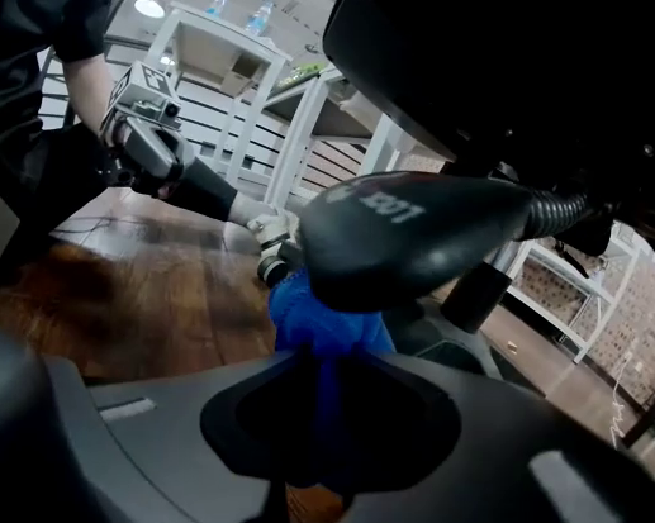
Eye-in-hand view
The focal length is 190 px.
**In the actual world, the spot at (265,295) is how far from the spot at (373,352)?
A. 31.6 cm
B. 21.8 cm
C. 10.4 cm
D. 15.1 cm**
A.

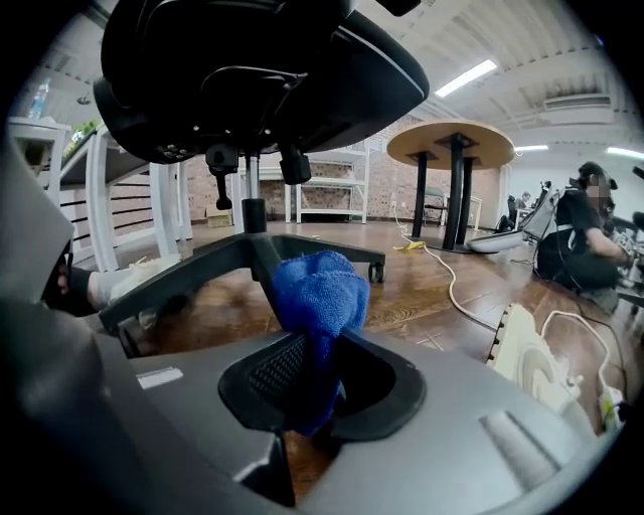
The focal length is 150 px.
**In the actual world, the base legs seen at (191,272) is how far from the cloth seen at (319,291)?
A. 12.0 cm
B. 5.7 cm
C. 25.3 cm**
C.

